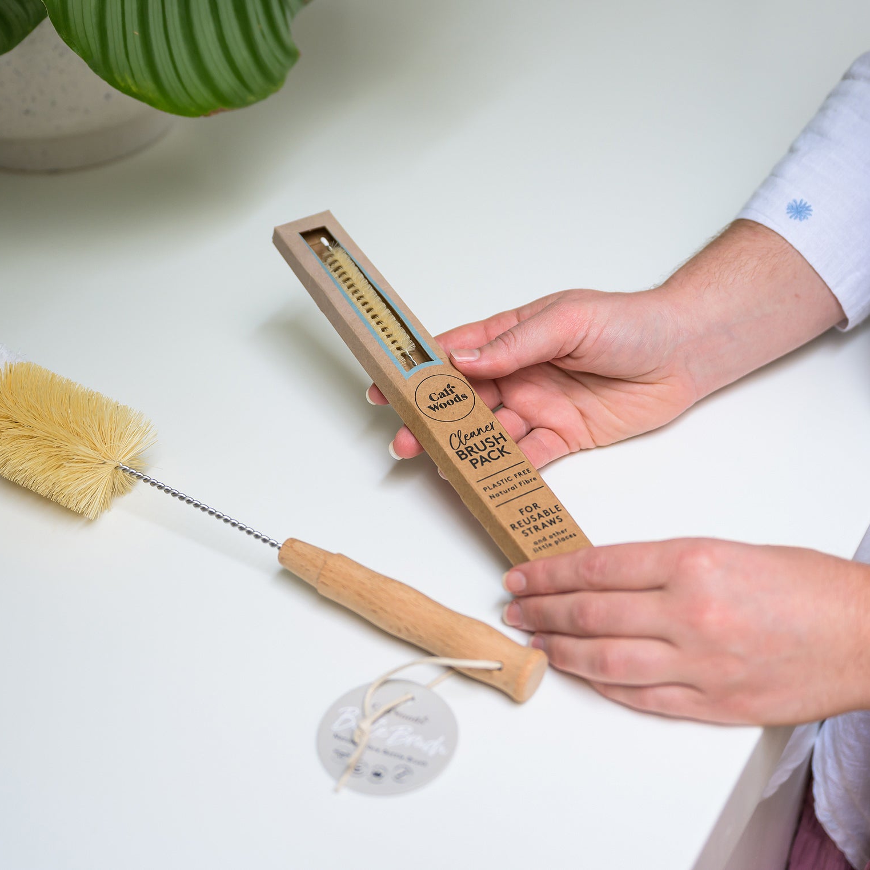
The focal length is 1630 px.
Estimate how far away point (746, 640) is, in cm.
67.0
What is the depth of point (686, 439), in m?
0.815
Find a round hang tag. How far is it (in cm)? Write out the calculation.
Pixel: (391, 739)
Edges: (316, 750), (454, 729)
Size in pixels = sqrt((454 - 316)^2 + (750 - 729)^2) = 140 px
Physical size: about 5.9 cm
Distance from the camera = focal length * physical size / size in pixels = 1630 * 5.9 / 140 = 68.7 cm
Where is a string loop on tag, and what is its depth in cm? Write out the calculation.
Pixel: (395, 703)
Edges: (333, 789), (486, 659)
Size in pixels = sqrt((486 - 333)^2 + (789 - 659)^2) = 201 px
Physical size: about 8.4 cm
Distance from the camera = focal length * physical size / size in pixels = 1630 * 8.4 / 201 = 68.1 cm
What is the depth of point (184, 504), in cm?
80.0
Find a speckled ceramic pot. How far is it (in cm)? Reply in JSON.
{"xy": [36, 109], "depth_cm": 96.9}
